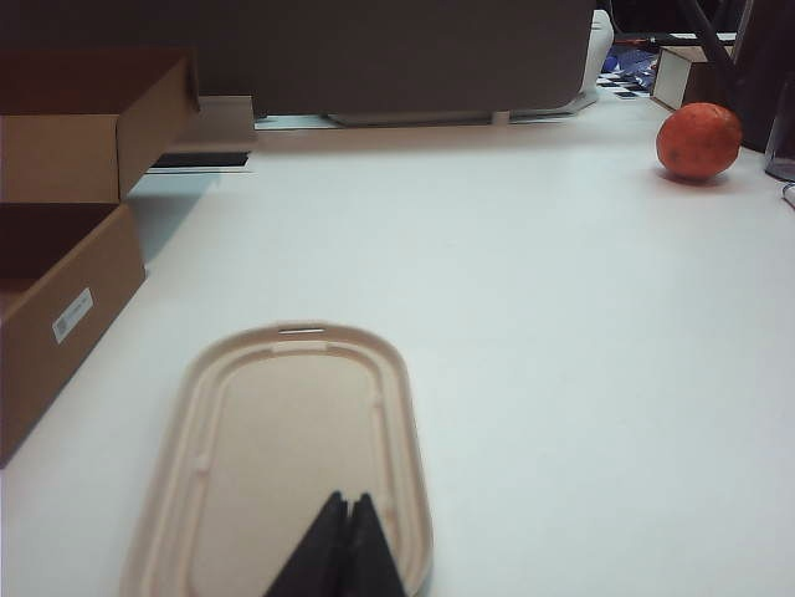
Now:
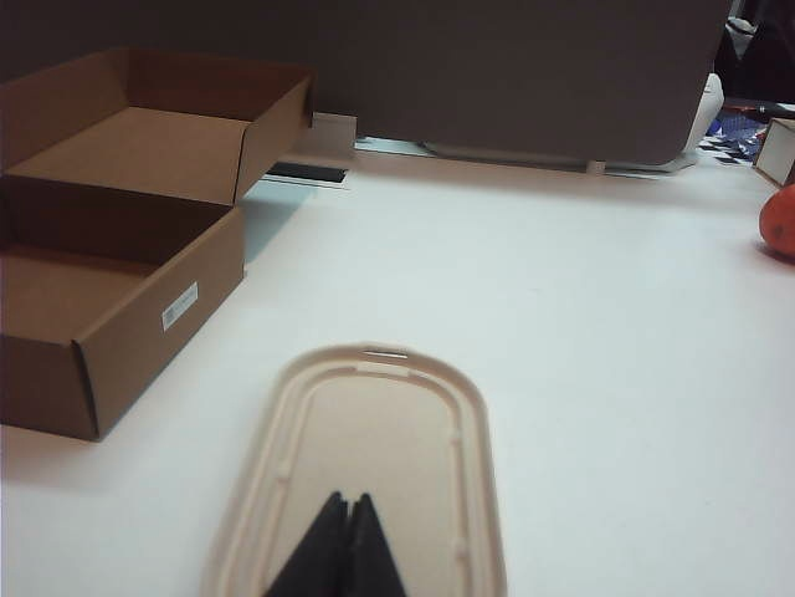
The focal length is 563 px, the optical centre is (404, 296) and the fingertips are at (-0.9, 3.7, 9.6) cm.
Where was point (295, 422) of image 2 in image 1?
[210, 413]
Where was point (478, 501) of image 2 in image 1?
[403, 459]
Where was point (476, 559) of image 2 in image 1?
[403, 513]
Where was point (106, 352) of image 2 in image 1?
out of view
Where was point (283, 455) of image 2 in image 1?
[201, 449]
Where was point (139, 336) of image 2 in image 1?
[29, 352]
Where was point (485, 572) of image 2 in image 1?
[413, 524]
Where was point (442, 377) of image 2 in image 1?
[361, 344]
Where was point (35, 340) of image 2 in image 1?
out of view
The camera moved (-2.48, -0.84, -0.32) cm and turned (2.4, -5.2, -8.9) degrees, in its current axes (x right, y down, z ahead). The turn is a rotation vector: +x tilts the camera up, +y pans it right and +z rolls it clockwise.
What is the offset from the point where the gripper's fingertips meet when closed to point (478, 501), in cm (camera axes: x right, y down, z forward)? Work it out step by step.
Same point in image 1: (403, 459)
Lens distortion: small
Without the rotation = (403, 459) rotated by (-2.4, 5.2, 8.9) degrees = (427, 487)
Disparity in x = 427 - 478 = -51 px
Pixels from centre = 427 - 404 = 23 px
Depth = (focal length * move right - pixels from centre * move ahead) / disparity = (563 * (-2.48) - 23 * (-0.32)) / (-51) = (-1396.24 - (-7.36)) / (-51) = -1388.88 / (-51) = 27.2 cm
Right of the camera = (x - centre x) * depth / focal length = (478 - 404) * 27.2 / 563 = 3.6 cm
Down from the camera = (y - centre y) * depth / focal length = (501 - 296) * 27.2 / 563 = 9.9 cm
From the fingertips = (right, down, depth) - fingertips = (3.6, 9.9, 27.2) - (-0.9, 3.7, 9.6) = (4.5, 6.2, 17.6) cm
Between the fingers? no
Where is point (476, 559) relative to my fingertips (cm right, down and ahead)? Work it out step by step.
Same point in image 1: (403, 513)
Lens distortion: small
Without the rotation = (403, 513) rotated by (-2.4, 5.2, 8.9) degrees = (418, 542)
Disparity in x = 418 - 476 = -58 px
Pixels from centre = 418 - 404 = 14 px
Depth = (focal length * move right - pixels from centre * move ahead) / disparity = (563 * (-2.48) - 14 * (-0.32)) / (-58) = (-1396.24 - (-4.48)) / (-58) = -1391.76 / (-58) = 24.0 cm
Right of the camera ≈ 3.0 cm
Down from the camera ≈ 11.1 cm
From the fingertips = (right, down, depth) - fingertips = (3.0, 11.1, 24.0) - (-0.9, 3.7, 9.6) = (3.9, 7.4, 14.4) cm
Between the fingers? no
